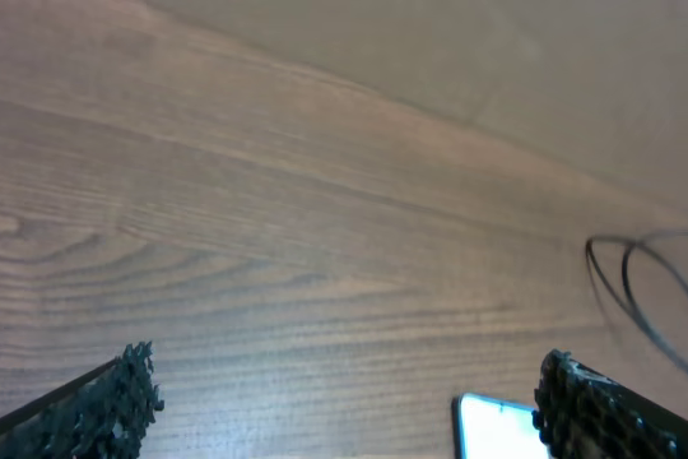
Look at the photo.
fingers -> the phone at (x=496, y=432): lateral, vertical, depth?
A) left: 10.0 centimeters, up: 17.7 centimeters and forward: 12.2 centimeters B) right: 10.0 centimeters, up: 17.7 centimeters and forward: 12.2 centimeters C) left: 10.0 centimeters, down: 17.7 centimeters and forward: 12.2 centimeters D) right: 10.0 centimeters, down: 17.7 centimeters and forward: 12.2 centimeters
Answer: D
